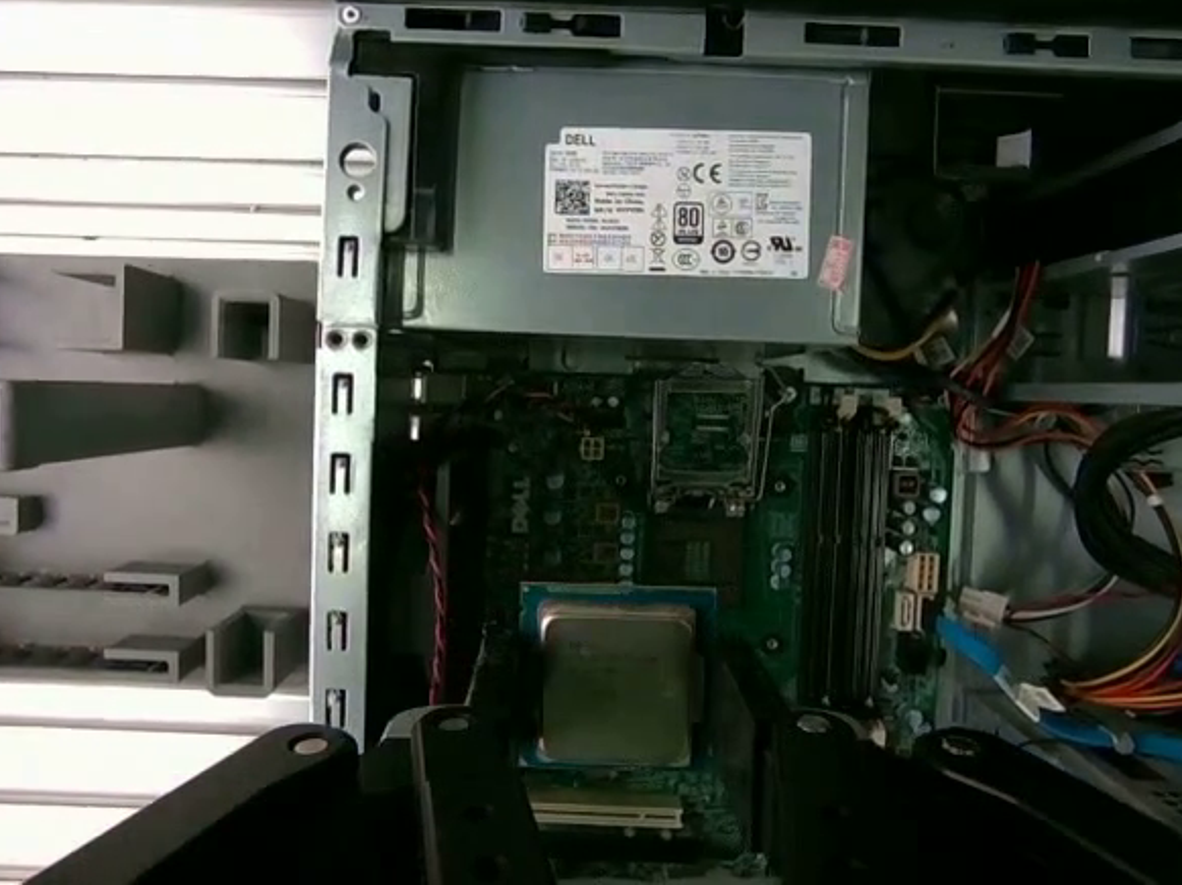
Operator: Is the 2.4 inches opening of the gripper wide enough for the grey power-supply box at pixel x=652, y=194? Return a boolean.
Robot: False
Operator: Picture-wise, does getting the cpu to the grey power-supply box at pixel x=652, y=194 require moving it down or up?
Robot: Up
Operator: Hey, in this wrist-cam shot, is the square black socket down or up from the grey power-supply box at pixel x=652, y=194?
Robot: Down
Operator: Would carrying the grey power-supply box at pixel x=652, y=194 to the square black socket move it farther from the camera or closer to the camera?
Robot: Farther
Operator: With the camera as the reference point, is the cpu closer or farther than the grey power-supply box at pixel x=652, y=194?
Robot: Closer
